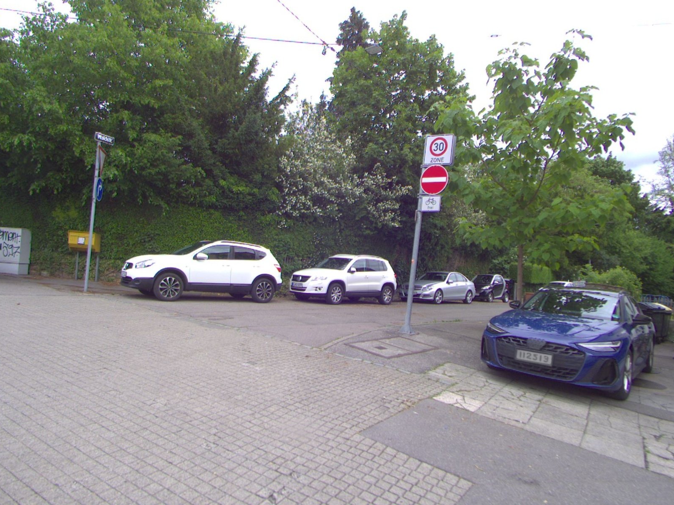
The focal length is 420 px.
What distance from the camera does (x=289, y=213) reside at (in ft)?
48.5

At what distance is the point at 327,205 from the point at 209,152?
4.75 metres

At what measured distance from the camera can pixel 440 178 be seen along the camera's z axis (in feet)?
27.6

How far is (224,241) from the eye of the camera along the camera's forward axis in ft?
45.4

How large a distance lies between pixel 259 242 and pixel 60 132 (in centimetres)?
631

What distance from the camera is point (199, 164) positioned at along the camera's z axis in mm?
13659

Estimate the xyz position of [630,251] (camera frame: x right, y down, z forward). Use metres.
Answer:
(26.02, -0.04, 37.07)

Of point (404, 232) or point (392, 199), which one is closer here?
point (392, 199)

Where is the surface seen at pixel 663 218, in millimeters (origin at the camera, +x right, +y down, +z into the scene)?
(34125, -3423, 43824)

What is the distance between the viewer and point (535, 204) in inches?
371

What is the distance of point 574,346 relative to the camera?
210 inches

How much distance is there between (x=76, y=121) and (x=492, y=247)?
37.6 ft

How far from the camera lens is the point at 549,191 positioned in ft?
29.9

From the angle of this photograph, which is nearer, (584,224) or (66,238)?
(584,224)

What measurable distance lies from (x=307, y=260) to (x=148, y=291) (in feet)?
19.5

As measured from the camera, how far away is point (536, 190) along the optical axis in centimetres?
852

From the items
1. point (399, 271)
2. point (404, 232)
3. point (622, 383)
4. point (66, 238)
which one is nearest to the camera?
point (622, 383)

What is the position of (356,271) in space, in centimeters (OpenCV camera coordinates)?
(65, 62, 1379)

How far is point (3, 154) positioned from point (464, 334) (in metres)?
14.0

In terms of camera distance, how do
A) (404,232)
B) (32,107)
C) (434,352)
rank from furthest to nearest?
1. (404,232)
2. (32,107)
3. (434,352)

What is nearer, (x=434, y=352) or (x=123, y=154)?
(x=434, y=352)

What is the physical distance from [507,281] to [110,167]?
83.3ft

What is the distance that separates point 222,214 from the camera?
13.9 m
